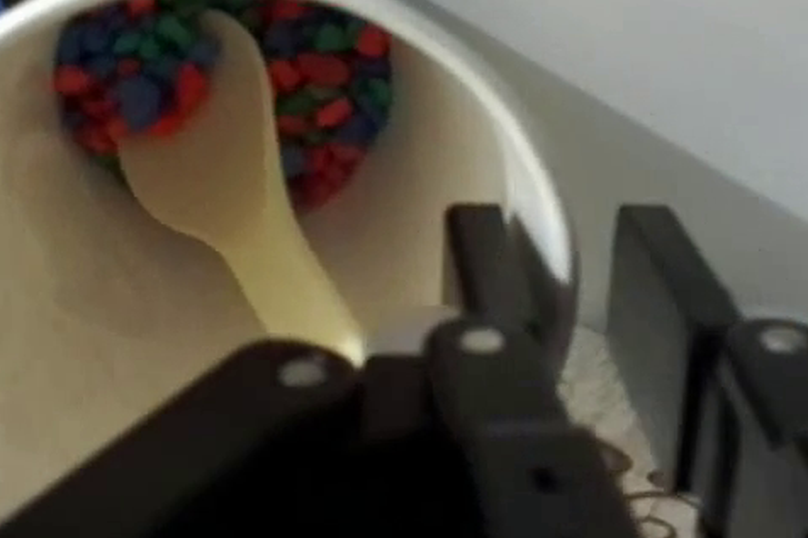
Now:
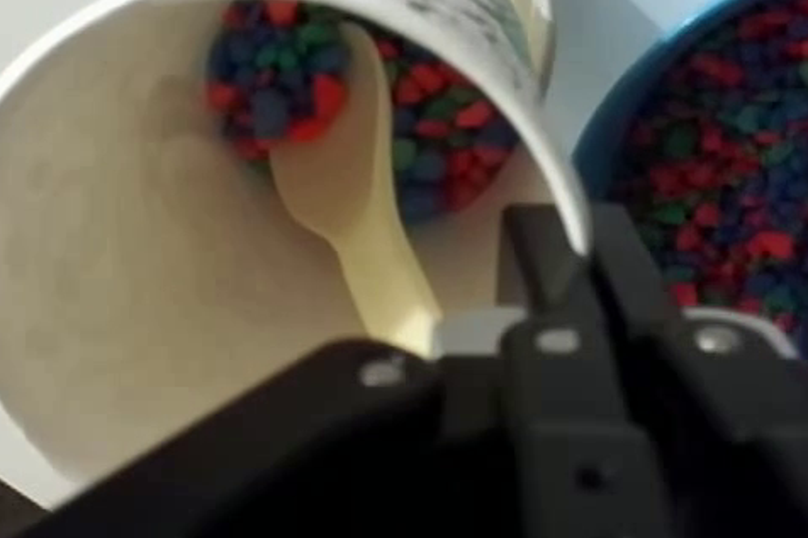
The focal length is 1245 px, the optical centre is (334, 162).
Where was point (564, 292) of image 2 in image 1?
on the gripper
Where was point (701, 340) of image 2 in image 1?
on the gripper
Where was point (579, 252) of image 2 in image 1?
on the gripper
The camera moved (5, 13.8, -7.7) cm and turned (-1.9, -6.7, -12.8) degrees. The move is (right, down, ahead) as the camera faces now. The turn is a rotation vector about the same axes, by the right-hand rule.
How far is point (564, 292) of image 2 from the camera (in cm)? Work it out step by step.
In image 1: it moves with the camera, so can't triangulate
Estimated depth ≈ 14.0 cm
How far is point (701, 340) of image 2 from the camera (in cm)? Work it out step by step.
In image 1: it moves with the camera, so can't triangulate
Estimated depth ≈ 12.8 cm
